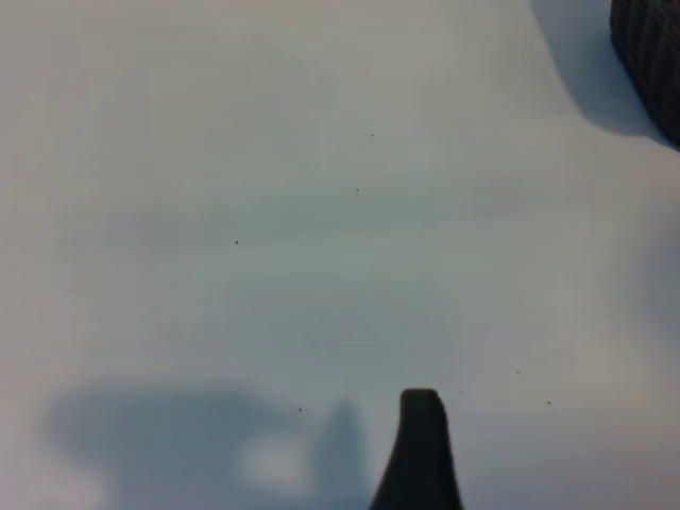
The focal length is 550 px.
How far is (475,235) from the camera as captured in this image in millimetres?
329

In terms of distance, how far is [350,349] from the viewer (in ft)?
0.963

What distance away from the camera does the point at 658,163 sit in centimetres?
35.9

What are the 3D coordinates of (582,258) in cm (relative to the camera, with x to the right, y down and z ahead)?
(13.8, 1.0, 32.3)

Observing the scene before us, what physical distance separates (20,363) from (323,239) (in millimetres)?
173

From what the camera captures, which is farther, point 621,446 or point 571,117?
point 571,117

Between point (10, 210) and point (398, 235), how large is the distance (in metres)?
0.234

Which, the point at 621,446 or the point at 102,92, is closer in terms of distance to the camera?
the point at 621,446

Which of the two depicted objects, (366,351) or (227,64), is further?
(227,64)

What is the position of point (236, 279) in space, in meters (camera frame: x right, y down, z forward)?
(-0.063, 0.022, 0.313)

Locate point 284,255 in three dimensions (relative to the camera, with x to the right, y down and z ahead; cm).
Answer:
(-3.7, 0.9, 32.1)

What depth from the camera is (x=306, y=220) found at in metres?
0.333

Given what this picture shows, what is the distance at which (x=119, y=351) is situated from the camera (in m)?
0.291

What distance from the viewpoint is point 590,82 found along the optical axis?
393 millimetres

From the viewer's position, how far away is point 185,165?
352mm

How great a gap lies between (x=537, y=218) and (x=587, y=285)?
0.049 m

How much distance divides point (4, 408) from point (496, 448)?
245mm

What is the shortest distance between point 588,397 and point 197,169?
0.858 feet

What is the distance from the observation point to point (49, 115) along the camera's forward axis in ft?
1.215

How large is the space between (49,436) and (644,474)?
0.947ft

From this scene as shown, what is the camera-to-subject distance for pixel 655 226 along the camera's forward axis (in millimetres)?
335
